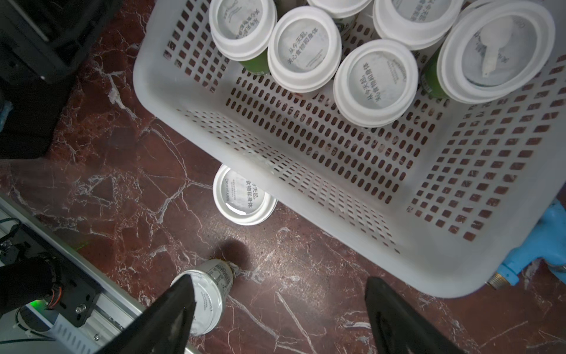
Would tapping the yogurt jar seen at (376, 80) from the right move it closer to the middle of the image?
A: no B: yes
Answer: B
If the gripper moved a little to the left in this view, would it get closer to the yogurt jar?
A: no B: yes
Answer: A
